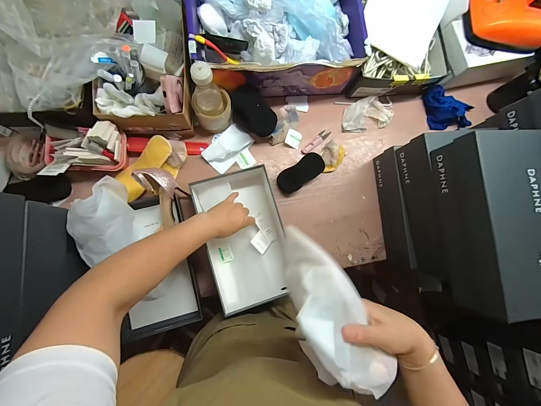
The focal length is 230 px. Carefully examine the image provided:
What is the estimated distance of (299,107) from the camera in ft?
2.16

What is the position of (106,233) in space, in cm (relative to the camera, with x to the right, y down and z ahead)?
(-32.0, 5.9, 45.5)

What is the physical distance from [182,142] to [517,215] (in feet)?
2.17

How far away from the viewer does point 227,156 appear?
59.5cm

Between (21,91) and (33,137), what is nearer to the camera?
(21,91)

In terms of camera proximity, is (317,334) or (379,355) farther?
(379,355)

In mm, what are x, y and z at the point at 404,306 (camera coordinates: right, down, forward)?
(600, 461, 1042)

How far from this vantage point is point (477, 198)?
0.38 metres

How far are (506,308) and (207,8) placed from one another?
0.81 m

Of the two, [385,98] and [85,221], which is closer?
[85,221]

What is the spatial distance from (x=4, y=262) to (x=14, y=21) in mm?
469

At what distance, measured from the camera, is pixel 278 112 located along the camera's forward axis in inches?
25.20

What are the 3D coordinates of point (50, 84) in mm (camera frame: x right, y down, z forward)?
(-423, -228, 447)

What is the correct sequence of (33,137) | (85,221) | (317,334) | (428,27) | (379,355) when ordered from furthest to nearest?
(428,27)
(33,137)
(85,221)
(379,355)
(317,334)

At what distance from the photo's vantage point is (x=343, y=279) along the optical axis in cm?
31.7

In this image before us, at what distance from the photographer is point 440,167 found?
0.45m

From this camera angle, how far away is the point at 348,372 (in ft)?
0.84

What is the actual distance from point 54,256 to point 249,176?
418mm

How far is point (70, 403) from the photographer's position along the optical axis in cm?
17.8

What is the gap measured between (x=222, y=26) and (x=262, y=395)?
2.384 feet

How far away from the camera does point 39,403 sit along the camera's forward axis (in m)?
0.17

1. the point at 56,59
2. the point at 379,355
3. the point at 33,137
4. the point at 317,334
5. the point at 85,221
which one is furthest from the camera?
the point at 33,137

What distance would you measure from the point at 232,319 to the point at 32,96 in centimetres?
60.9
